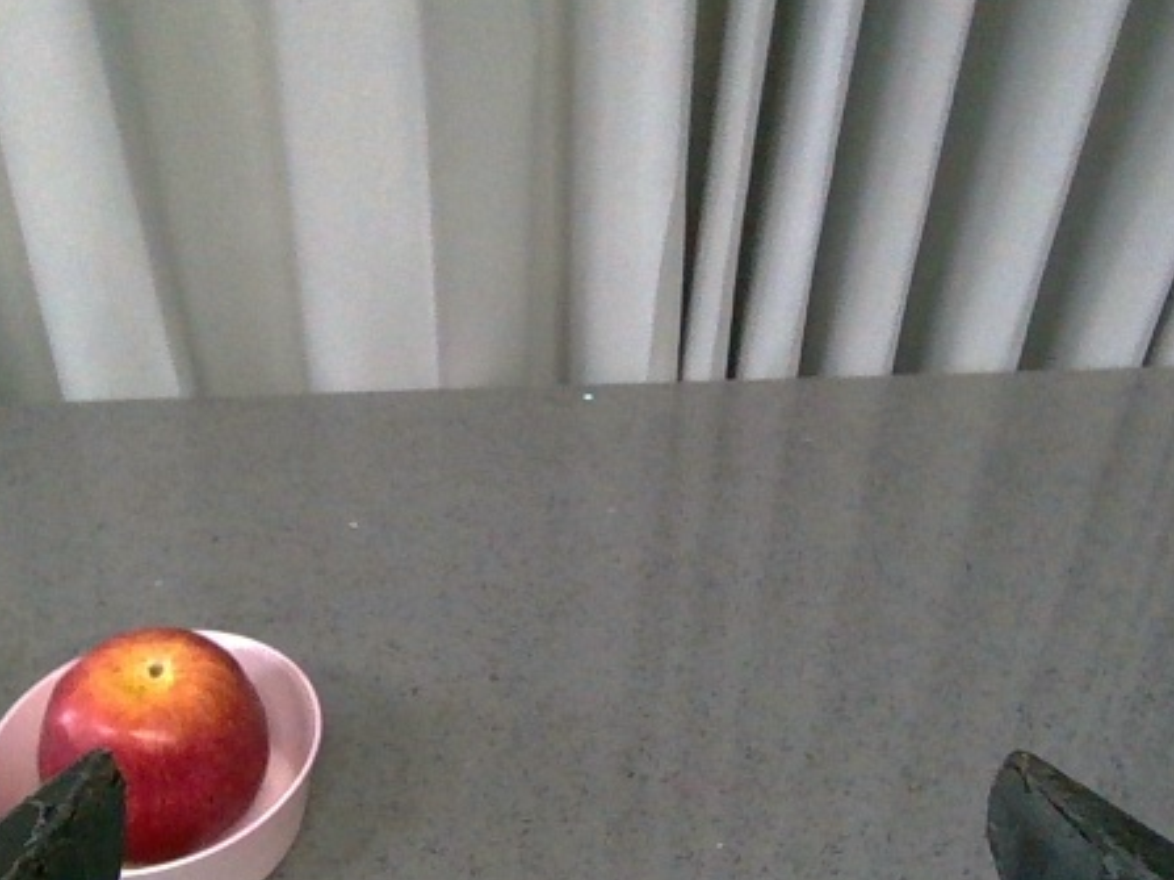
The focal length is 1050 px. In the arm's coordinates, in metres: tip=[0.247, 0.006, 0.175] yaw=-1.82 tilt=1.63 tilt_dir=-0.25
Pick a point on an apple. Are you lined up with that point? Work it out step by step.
Apple: pixel (158, 697)
Spot straight below the gripper: below the image
Offset right in the image: about -0.120 m
Offset up in the image: about 0.214 m
Image right, in the arm's axes = (cos(yaw), sin(yaw)) = (cos(-1.82), sin(-1.82)) = (-0.247, -0.969)
Image up, in the arm's axes = (-sin(yaw), cos(yaw)) = (0.969, -0.247)
Move = offset right * image right + offset up * image up = -0.120 * (-0.247, -0.969) + 0.214 * (0.969, -0.247) = (0.237, 0.063) m
Target = tip + move = (0.247, 0.006) + (0.237, 0.063) = (0.484, 0.069) m
Length of the move = sqrt(0.237^2 + 0.063^2) = 0.245 m
Lined up (within 0.02 m)? 0.245 >= 0.02, so no
